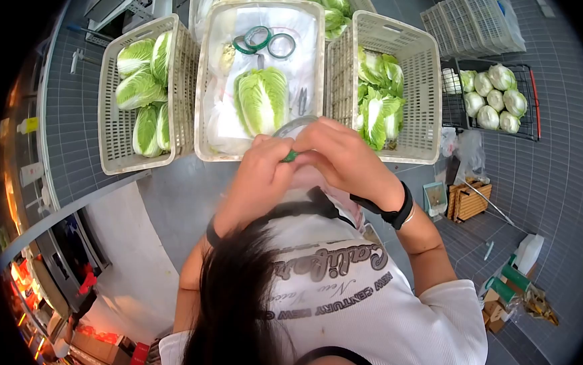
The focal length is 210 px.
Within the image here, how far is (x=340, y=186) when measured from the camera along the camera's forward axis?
240mm

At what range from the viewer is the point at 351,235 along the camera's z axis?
0.33 metres

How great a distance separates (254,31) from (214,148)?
1.529ft

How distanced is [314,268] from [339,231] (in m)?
0.14

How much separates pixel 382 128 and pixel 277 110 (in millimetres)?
647

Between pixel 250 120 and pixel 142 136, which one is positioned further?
pixel 142 136

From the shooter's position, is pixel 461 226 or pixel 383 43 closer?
pixel 383 43

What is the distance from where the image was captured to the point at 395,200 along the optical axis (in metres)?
0.25

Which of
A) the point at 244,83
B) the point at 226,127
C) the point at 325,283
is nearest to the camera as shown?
the point at 325,283

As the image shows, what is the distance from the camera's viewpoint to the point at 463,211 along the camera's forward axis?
1420 mm

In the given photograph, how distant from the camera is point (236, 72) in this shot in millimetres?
611

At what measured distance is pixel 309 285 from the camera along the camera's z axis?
0.18m

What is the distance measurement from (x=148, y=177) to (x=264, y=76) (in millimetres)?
1295

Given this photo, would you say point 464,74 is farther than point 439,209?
No

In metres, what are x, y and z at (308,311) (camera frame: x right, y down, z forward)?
(0.014, 0.121, 0.165)

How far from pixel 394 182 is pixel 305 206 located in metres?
0.18

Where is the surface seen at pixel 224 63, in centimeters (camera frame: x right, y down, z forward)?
(-23.8, -41.4, 60.3)

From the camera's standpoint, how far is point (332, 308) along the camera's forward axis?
163mm

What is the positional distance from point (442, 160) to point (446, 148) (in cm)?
12.2

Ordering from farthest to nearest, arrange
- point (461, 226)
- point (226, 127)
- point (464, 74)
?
1. point (461, 226)
2. point (464, 74)
3. point (226, 127)

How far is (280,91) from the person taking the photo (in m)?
0.58

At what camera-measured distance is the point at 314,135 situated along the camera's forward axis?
0.20m

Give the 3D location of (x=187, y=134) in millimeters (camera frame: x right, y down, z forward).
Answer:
(-441, -205, 777)
